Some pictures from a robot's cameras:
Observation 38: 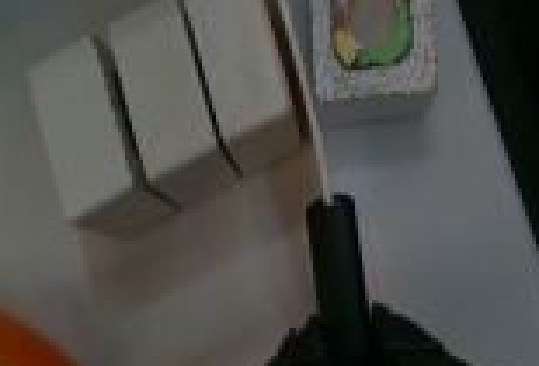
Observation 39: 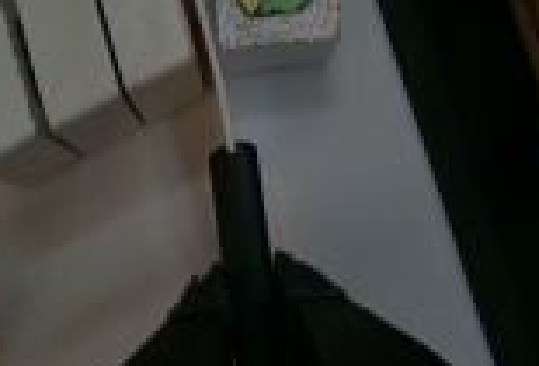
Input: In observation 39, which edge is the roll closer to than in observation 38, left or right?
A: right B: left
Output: B
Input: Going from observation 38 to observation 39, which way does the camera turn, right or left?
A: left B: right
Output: B
